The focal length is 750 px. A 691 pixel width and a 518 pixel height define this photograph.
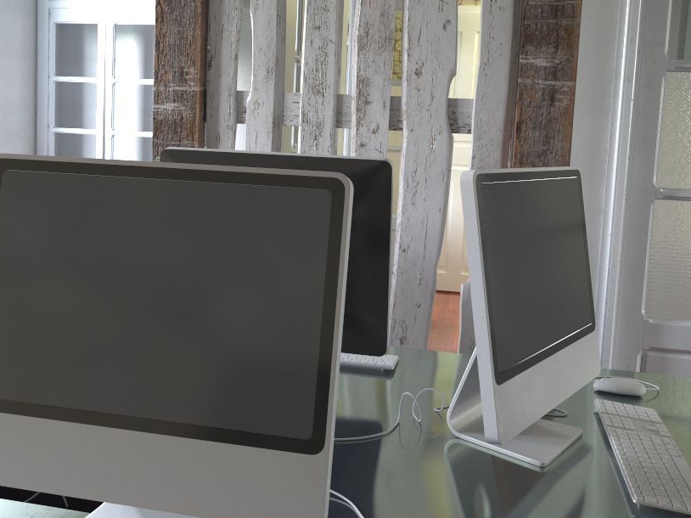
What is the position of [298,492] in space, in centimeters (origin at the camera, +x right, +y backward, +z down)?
(-5, -89, 27)

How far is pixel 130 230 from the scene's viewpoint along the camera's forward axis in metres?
0.93

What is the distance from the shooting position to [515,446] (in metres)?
1.33

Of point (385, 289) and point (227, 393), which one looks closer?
point (227, 393)

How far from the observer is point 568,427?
1.42 m

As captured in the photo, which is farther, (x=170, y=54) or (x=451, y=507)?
(x=170, y=54)

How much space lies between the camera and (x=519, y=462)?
128 centimetres

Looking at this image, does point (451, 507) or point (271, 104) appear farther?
point (271, 104)

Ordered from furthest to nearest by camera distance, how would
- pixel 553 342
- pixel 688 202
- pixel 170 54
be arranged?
pixel 170 54
pixel 688 202
pixel 553 342

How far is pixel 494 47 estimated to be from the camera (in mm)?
2469

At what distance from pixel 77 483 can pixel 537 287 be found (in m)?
0.78

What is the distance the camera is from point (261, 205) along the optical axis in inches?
35.5

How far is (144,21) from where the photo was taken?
5.97 m

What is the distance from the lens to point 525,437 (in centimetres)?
136

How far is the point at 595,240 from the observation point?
8.09 ft

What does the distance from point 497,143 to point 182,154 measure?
1.32 meters

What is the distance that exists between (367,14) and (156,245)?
1828mm

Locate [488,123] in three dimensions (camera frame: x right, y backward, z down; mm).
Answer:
(481, -2512, -456)

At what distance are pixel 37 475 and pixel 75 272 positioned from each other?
25cm

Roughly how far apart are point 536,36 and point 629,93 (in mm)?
345

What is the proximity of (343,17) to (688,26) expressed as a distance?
199 cm

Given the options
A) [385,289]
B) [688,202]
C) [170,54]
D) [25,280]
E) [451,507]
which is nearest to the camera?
[25,280]

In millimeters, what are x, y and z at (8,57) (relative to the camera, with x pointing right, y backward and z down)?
(-2692, -5841, -1605)
